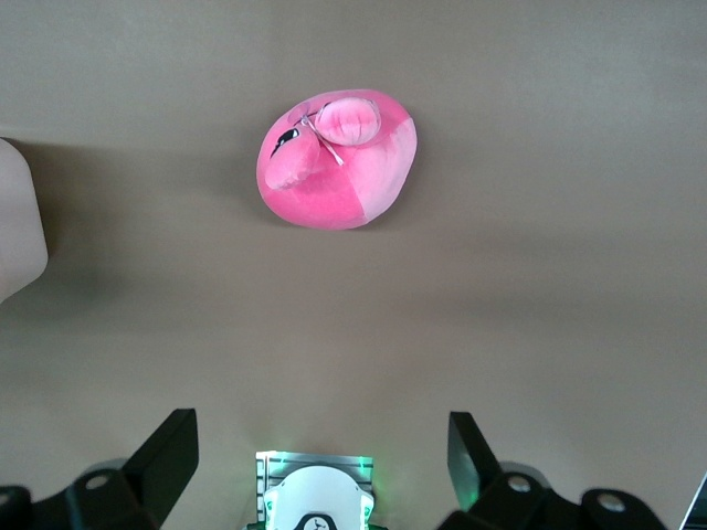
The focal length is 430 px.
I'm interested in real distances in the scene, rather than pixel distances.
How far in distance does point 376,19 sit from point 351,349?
43.7cm

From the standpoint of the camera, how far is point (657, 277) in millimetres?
604

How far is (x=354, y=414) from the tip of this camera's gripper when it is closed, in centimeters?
54.6

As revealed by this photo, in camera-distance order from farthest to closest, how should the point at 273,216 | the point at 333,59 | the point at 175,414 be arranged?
1. the point at 273,216
2. the point at 333,59
3. the point at 175,414

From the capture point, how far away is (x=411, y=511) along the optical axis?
753 mm

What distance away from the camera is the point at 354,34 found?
49.6 cm

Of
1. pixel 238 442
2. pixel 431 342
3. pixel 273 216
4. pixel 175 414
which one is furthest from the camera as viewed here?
pixel 238 442

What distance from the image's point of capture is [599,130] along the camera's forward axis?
1.757 ft

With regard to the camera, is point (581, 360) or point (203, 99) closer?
point (203, 99)

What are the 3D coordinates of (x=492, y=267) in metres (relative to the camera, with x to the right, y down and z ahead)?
(0.190, 0.001, 0.597)

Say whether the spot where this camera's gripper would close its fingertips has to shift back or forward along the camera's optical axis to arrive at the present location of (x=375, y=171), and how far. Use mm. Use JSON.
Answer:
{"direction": "forward", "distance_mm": 250}

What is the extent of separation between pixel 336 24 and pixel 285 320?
0.390 m

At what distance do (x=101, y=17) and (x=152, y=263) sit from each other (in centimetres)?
30.2

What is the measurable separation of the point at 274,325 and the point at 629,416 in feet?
1.924

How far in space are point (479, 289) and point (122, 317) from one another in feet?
1.703

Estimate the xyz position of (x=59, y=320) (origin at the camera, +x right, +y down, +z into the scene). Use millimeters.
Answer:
(-435, 79, 620)

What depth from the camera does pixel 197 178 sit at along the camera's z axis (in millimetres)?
552

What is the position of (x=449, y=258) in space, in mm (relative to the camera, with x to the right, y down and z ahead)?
(128, -11, 592)

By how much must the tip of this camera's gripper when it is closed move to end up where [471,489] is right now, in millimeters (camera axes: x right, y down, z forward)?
(43, 3, -44)

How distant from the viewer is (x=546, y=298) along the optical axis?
0.614 m

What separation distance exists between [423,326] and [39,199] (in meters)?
0.551

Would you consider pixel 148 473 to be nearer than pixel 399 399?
Yes

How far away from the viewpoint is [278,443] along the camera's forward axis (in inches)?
27.51

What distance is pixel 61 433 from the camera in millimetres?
689

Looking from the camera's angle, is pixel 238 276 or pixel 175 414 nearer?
pixel 175 414

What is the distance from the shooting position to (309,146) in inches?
13.98

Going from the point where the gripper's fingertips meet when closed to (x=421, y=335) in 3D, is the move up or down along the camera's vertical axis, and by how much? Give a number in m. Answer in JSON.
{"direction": "down", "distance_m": 0.041}
